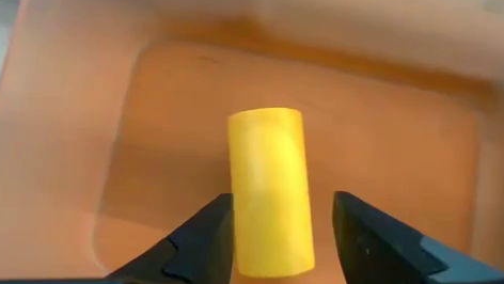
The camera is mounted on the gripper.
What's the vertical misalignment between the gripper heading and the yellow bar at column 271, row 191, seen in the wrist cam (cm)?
0.3 centimeters up

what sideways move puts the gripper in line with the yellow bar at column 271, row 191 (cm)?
0.5 centimeters left

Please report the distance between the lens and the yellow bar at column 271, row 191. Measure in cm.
11.3 centimeters

